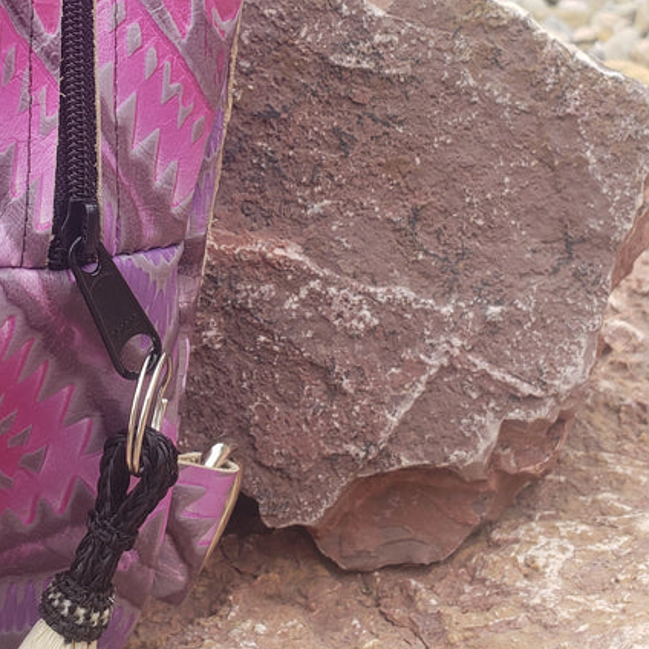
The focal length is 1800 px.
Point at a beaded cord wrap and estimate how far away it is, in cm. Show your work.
Position in the image: (107, 538)
Endpoints: (61, 637), (156, 432)
Span in the image = √((156 - 61)² + (637 - 432)²) = 226 px
Real span ≈ 4.9 cm
Depth = focal length · real span / span in the image = 1800 · 4.9 / 226 = 39.0 cm
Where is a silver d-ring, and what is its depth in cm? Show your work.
Position in the image: (147, 407)
Endpoints: (130, 473), (161, 352)
Span in the image = √((161 - 130)² + (473 - 352)²) = 125 px
Real span ≈ 2.7 cm
Depth = focal length · real span / span in the image = 1800 · 2.7 / 125 = 38.9 cm
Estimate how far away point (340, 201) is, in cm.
51.0
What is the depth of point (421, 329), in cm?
50.5
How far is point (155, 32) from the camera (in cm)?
39.6
